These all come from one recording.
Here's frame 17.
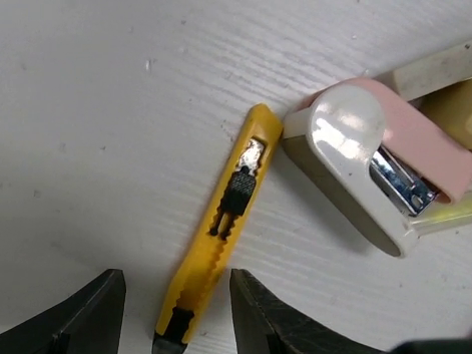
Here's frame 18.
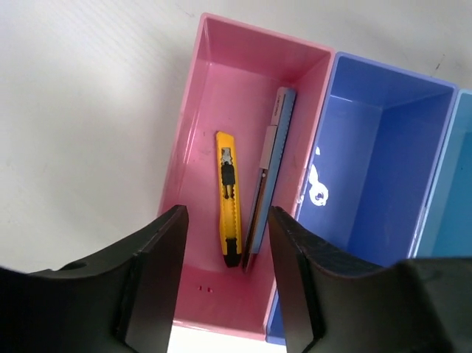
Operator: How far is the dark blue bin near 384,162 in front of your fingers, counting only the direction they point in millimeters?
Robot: 62 mm
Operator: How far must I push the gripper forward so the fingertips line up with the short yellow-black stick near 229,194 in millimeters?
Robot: 48 mm
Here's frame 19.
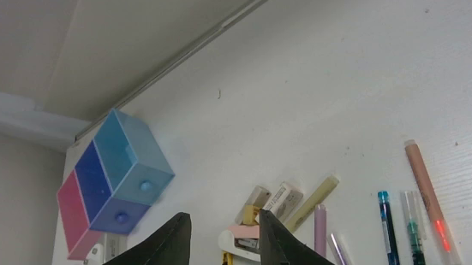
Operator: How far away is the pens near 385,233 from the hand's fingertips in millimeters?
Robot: 222 mm
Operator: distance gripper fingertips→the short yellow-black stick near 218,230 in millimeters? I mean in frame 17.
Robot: 24 mm
